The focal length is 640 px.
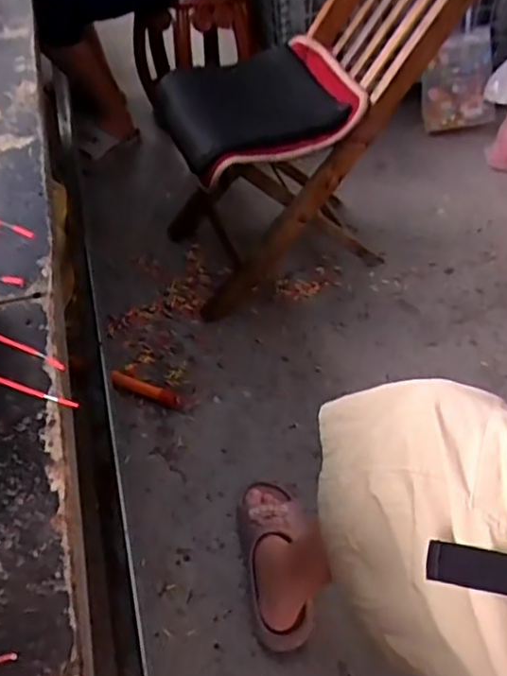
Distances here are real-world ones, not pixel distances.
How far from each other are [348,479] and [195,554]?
1.249ft

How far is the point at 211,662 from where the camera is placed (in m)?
0.88

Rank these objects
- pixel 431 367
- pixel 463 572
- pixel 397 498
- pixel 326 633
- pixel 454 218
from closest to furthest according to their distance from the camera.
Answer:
pixel 463 572 → pixel 397 498 → pixel 326 633 → pixel 431 367 → pixel 454 218

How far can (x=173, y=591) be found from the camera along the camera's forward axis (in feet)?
3.06

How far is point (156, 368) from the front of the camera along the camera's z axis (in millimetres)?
1234

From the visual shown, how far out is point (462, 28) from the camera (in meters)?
1.48

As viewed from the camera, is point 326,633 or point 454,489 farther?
point 326,633

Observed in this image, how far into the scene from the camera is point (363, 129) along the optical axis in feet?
3.58

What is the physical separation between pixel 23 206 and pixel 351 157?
0.64m

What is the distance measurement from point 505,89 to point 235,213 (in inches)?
25.69

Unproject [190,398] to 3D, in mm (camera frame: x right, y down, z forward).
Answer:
(-115, 111, 1182)

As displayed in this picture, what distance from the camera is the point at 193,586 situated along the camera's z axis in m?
0.94

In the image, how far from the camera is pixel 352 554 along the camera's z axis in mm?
714

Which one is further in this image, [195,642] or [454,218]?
[454,218]

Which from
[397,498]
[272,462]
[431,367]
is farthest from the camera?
[431,367]

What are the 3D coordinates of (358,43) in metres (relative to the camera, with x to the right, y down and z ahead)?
(0.233, -0.651, 1.425)

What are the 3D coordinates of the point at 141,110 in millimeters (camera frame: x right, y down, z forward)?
(-326, -664, 1886)

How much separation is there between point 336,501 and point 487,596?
0.25m

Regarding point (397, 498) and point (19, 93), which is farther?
point (19, 93)

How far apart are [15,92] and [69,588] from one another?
0.73 meters

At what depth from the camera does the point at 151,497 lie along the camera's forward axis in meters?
1.04

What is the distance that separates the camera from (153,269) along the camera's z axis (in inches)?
56.10

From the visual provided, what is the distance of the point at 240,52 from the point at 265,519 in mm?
1356
